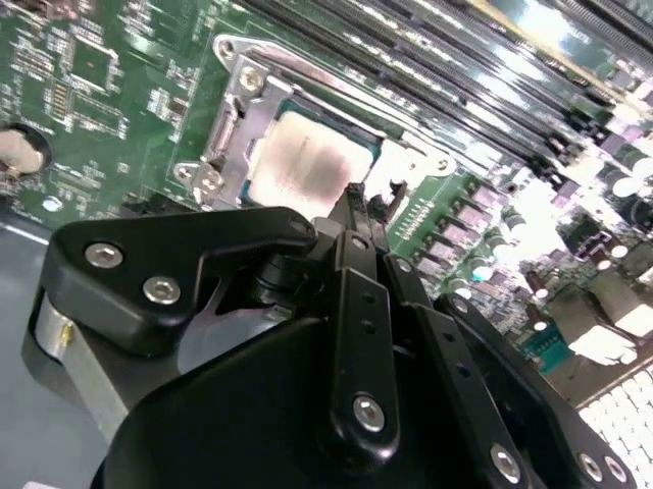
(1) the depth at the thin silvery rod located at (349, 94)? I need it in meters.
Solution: about 0.150 m
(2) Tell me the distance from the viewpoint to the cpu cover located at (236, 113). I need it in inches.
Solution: about 6.1 in
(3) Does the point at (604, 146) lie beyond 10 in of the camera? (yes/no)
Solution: no
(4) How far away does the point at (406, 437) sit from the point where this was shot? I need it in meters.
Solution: about 0.070 m
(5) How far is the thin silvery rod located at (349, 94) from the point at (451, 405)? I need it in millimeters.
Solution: about 116 mm
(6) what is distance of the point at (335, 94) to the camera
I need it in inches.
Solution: about 5.9 in
